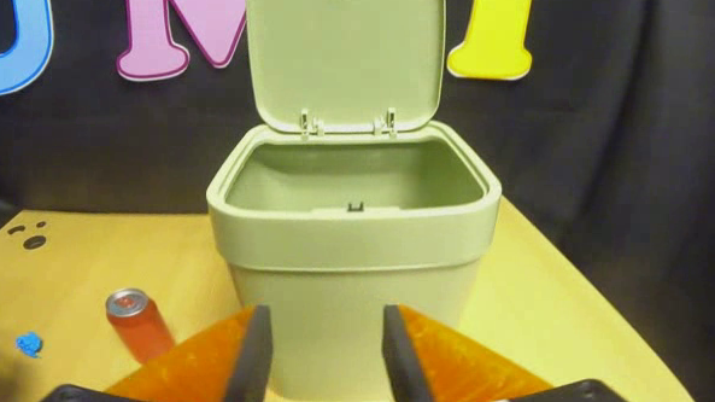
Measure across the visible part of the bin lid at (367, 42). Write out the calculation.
Actual size ≈ 19.4 cm
Edge pixels: (247, 42), (443, 42)
Size in the image = 443 − 247 = 196 px
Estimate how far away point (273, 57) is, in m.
0.370
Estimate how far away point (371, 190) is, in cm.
43.4
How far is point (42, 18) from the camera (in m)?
0.458
